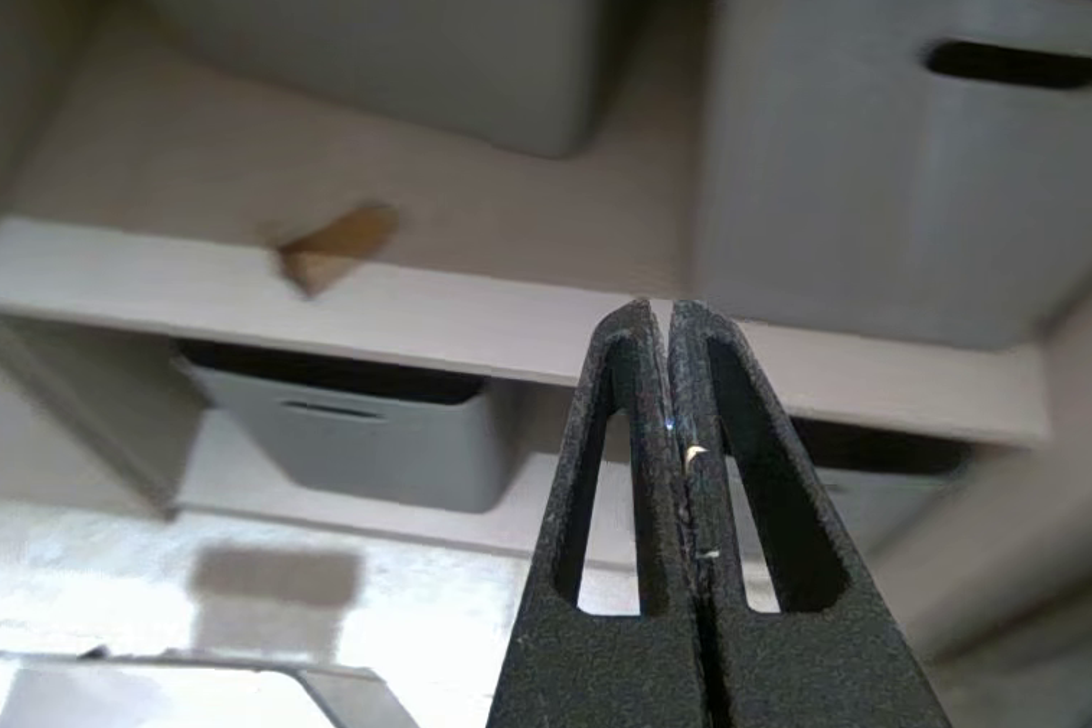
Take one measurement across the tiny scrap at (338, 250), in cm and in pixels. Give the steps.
Actual size ≈ 8.4 cm
Endpoints: (283, 275), (398, 224)
Apparent size = √((398 − 283)² + (275 − 224)²) = 126 px
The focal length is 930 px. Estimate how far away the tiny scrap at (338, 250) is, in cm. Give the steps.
Depth = focal length × actual size / apparent size = 930 × 8.4 / 126 = 62.0 cm
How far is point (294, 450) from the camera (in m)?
0.856
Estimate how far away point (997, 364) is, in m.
0.615
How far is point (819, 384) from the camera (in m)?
0.603
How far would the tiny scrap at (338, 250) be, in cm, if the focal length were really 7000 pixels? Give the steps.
Depth = focal length × actual size / apparent size = 7000 × 8.4 / 126 = 466.7 cm
